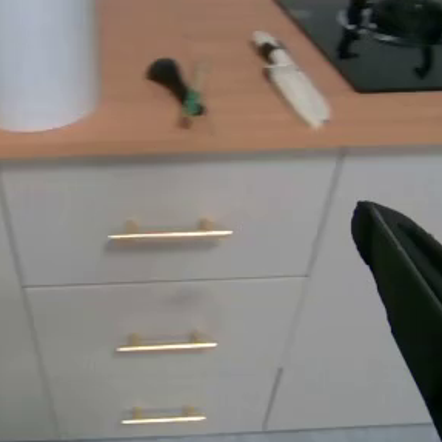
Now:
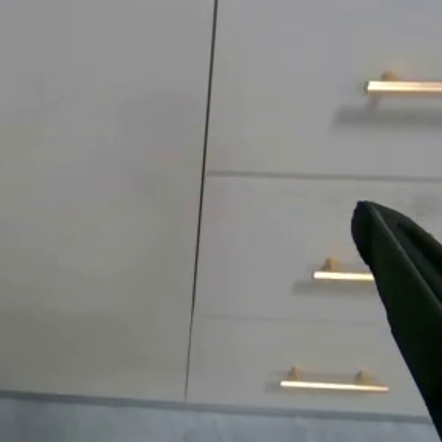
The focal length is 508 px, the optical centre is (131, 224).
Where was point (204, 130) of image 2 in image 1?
[11, 262]
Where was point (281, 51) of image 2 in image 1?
[48, 216]
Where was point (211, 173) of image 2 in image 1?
[27, 286]
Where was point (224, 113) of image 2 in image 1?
[22, 251]
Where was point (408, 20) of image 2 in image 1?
[127, 195]
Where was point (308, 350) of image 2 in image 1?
[144, 392]
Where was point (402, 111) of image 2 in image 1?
[146, 243]
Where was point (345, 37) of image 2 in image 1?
[89, 206]
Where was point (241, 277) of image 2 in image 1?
[72, 349]
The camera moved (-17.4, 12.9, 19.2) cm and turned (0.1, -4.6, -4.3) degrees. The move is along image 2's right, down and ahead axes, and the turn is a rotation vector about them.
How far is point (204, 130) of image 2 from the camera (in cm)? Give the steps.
Match in image 1: (11, 262)
Lens distortion: small
Corrected for the turn = (11, 262) rotated by (-0.1, 4.6, 4.3) degrees = (51, 255)
Shift in x = 51 − 204 = -153 px
Pixels from centre = 51 − 131 = -80 px
Depth = (focal length × move right − pixels from centre × move ahead) ÷ shift = (508 × (-17.4) − (-80) × 19.2) ÷ (-153) = (-8839.2 − (-1536)) ÷ (-153) = -7303.2 ÷ (-153) = 47.7 cm
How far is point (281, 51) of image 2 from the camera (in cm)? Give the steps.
Match in image 1: (48, 216)
Lens distortion: small
Corrected for the turn = (48, 216) rotated by (-0.1, 4.6, 4.3) degrees = (90, 212)
Shift in x = 90 − 281 = -191 px
Pixels from centre = 90 − 131 = -41 px
Depth = (focal length × move right − pixels from centre × move ahead) ÷ shift = (508 × (-17.4) − (-41) × 19.2) ÷ (-191) = (-8839.2 − (-787.2)) ÷ (-191) = -8052 ÷ (-191) = 42.2 cm
